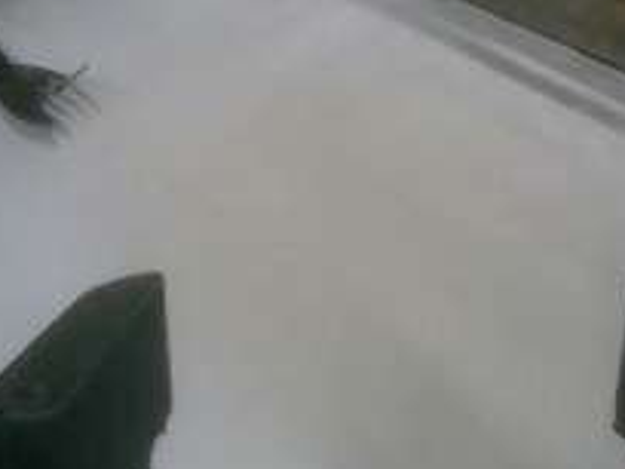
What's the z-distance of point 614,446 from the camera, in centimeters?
16.8 cm

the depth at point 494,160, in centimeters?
23.4 cm

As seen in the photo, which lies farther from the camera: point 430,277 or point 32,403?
point 430,277

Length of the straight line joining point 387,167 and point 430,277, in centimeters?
5.1 cm

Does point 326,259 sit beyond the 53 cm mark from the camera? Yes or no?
no

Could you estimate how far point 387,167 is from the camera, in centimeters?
24.2 cm

